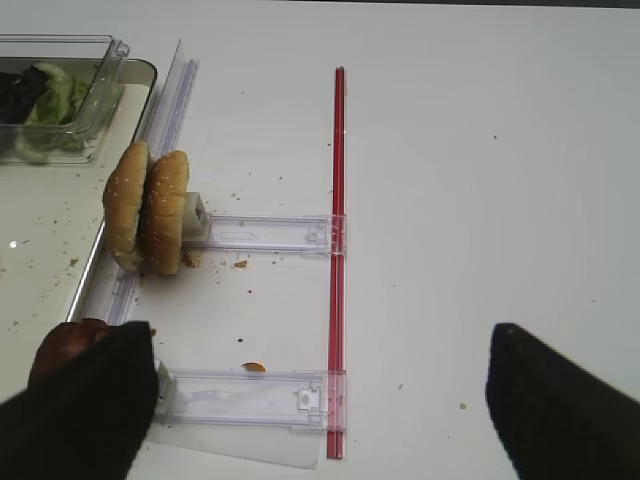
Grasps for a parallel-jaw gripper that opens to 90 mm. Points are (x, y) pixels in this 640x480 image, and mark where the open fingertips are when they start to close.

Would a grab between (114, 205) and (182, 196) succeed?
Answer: No

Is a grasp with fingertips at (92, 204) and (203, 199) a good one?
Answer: Yes

